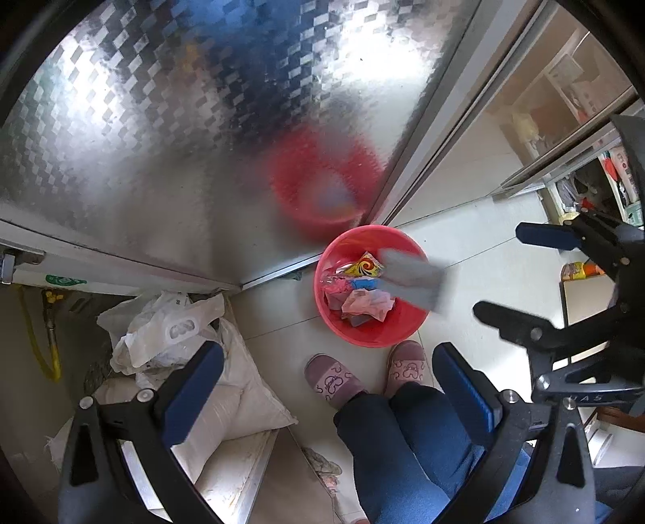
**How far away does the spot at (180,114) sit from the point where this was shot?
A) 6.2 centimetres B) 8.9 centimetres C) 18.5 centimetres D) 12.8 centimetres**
B

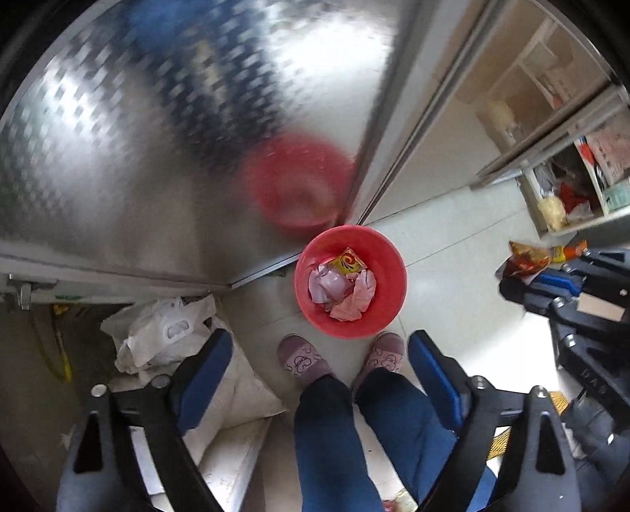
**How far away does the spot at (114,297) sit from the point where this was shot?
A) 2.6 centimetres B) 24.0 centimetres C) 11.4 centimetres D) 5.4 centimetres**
B

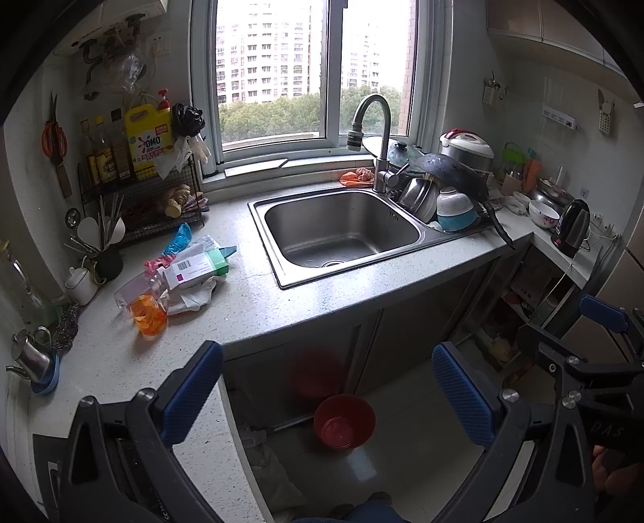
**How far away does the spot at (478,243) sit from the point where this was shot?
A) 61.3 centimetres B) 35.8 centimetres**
A

